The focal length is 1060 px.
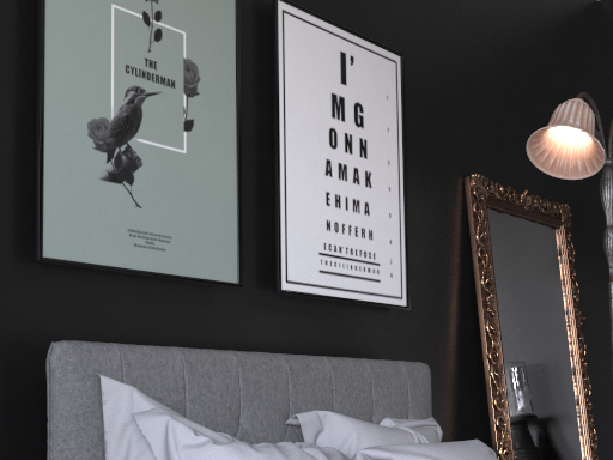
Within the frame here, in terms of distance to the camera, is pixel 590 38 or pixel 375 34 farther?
pixel 590 38

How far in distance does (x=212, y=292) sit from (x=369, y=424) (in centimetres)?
69

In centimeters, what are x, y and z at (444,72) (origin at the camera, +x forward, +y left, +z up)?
(485, -63, 71)

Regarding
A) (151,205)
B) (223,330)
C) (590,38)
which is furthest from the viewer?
(590,38)

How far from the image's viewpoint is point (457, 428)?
457cm

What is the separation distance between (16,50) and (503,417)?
8.54ft

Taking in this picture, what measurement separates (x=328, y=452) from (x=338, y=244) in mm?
1089

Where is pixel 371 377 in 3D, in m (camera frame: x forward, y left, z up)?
(3.88, -0.24, -0.54)

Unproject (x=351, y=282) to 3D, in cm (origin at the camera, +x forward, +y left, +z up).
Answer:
(405, -17, -20)

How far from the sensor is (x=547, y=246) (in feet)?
17.5

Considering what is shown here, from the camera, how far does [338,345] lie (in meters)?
4.01

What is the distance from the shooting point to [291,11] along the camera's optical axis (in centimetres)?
398

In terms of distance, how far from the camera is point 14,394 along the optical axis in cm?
294

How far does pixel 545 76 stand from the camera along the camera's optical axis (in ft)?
18.5

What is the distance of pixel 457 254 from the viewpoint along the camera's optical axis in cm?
475

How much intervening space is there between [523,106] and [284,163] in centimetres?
200

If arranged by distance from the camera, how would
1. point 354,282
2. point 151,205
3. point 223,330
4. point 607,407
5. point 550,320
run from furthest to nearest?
point 607,407
point 550,320
point 354,282
point 223,330
point 151,205

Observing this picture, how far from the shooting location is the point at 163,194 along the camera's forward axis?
3.38 meters

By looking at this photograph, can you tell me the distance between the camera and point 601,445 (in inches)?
222

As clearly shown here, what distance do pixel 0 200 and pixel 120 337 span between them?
536mm

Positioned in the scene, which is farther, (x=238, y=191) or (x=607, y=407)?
(x=607, y=407)

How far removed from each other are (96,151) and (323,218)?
1.03m

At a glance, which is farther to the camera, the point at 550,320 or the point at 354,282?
the point at 550,320
